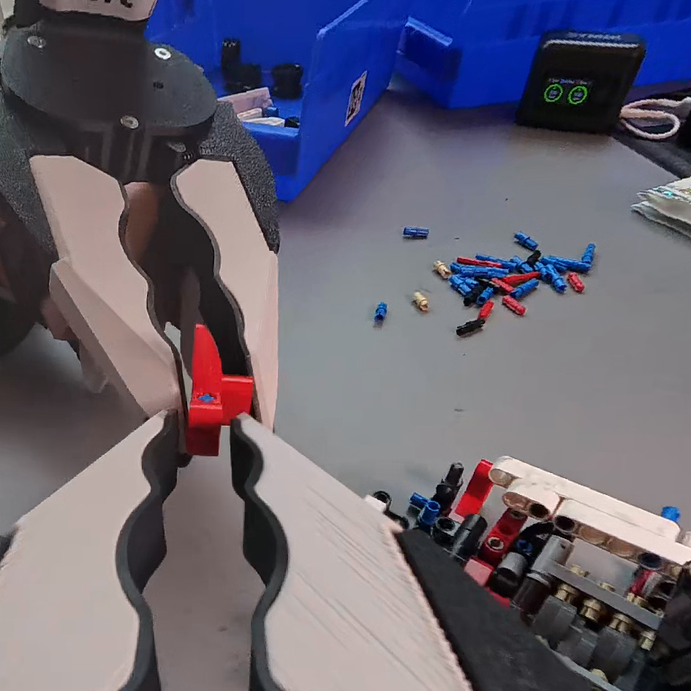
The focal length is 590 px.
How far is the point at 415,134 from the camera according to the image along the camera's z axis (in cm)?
57.8

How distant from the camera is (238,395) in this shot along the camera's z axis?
149 mm

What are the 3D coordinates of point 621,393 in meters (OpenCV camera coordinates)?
(0.126, 0.030, 0.325)

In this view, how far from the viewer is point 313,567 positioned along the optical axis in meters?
0.09

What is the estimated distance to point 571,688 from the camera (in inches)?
2.81

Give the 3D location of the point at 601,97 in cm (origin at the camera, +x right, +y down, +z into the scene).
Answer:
(18.5, -17.8, 58.0)

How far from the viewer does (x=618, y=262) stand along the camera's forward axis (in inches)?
16.83

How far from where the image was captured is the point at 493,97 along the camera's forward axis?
638mm

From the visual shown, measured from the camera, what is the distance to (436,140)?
0.57 metres

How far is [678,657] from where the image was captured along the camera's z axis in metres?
0.15

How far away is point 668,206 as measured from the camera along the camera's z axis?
469 millimetres

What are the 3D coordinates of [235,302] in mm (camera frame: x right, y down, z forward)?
(-34, -10, 176)
